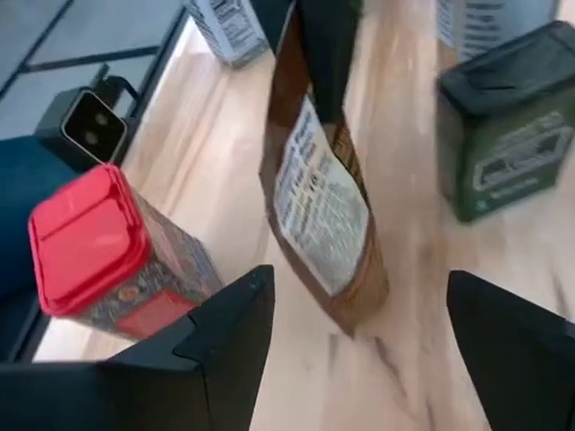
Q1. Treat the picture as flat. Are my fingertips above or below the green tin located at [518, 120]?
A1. In the picture, the fingertips are below the green tin located at [518, 120].

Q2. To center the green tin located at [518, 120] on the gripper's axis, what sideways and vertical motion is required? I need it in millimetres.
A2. Go 62 mm to the right and 39 mm up.

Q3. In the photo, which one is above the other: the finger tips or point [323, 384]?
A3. In the photo, the finger tips are above point [323, 384].

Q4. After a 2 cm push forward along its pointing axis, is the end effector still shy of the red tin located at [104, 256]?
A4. yes

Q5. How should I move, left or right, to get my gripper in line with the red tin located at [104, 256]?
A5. Going by the photo, left.

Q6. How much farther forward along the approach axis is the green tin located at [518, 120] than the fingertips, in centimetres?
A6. I'd say 5.7 cm.

